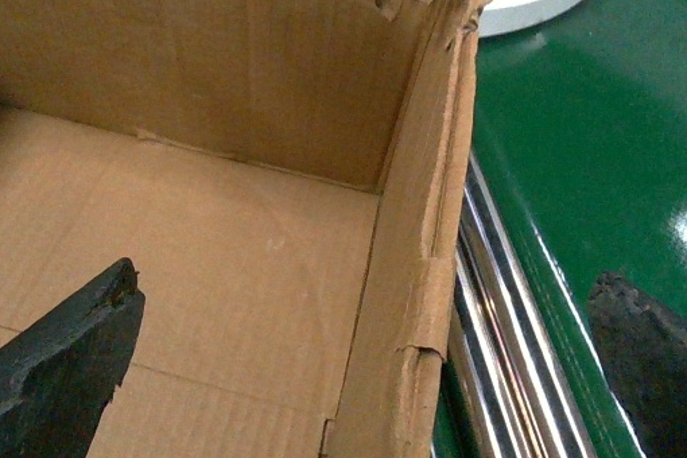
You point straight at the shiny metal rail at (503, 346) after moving 10.1 centimeters right and 19.1 centimeters down.
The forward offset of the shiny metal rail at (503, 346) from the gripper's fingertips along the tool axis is 14.7 centimeters.
